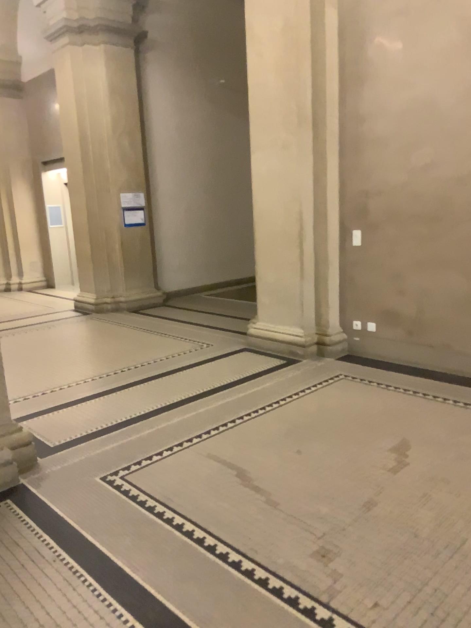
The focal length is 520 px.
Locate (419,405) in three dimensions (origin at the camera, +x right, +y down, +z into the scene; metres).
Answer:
(1.36, 0.72, 3.81)

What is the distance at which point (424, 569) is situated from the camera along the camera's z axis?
211 centimetres

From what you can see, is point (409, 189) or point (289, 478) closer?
point (289, 478)

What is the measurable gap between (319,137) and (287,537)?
3.68m

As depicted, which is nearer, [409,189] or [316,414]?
[316,414]

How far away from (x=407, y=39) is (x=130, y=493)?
409cm

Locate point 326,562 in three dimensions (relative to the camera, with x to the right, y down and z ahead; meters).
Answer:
(0.39, 1.08, 2.18)

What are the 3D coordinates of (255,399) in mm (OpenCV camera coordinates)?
(162, 726, 4043)

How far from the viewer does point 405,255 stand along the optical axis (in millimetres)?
4641

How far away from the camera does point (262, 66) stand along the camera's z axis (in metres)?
4.81

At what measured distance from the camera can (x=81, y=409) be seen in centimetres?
399

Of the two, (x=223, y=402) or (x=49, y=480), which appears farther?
(x=223, y=402)

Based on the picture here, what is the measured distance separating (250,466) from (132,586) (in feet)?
3.49

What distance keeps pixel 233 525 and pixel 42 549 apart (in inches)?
34.7

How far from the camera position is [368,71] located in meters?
4.58

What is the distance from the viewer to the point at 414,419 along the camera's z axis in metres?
3.54

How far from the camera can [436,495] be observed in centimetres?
264

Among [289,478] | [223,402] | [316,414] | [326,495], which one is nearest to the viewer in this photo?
[326,495]

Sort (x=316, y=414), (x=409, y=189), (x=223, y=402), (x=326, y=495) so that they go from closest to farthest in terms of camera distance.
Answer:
(x=326, y=495) < (x=316, y=414) < (x=223, y=402) < (x=409, y=189)

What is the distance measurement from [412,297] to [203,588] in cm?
335

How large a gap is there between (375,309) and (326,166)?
1.43 m

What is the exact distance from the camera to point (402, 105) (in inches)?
174

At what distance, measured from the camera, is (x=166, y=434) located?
3494 millimetres
